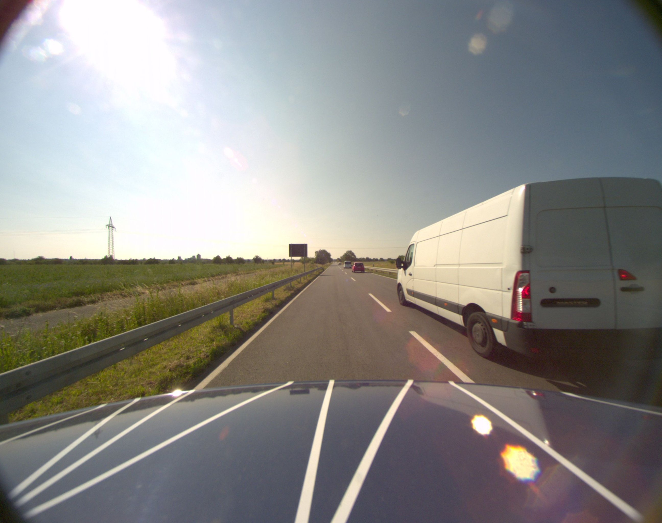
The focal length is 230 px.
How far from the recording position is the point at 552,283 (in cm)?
233

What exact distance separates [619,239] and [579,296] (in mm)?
531

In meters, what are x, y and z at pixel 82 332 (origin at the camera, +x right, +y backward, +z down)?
(-5.19, -4.82, 1.42)

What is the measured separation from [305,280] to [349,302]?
12.1 metres

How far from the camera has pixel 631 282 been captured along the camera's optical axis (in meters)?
1.71

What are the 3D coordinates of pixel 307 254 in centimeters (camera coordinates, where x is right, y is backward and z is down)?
(-328, -3141, -122)

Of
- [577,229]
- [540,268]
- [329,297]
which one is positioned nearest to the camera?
[577,229]

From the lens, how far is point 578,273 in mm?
2090

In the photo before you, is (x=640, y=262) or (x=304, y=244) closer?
(x=640, y=262)

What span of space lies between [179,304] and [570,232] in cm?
808

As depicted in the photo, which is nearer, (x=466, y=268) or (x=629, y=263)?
(x=629, y=263)

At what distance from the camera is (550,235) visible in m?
2.38

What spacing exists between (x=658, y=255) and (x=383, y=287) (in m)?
13.2

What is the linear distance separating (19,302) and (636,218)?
1437 centimetres

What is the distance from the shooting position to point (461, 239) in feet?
13.4

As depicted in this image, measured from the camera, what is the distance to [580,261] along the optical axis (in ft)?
6.81

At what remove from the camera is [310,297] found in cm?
1123

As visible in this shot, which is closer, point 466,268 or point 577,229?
point 577,229

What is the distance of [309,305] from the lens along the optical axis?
9187 millimetres

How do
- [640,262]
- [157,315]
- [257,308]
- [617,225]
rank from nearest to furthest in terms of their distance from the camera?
1. [640,262]
2. [617,225]
3. [157,315]
4. [257,308]

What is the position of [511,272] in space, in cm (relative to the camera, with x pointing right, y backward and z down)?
(220, -286, 10)

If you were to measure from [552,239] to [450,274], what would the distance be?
2.05m

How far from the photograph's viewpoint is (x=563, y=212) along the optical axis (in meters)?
2.26
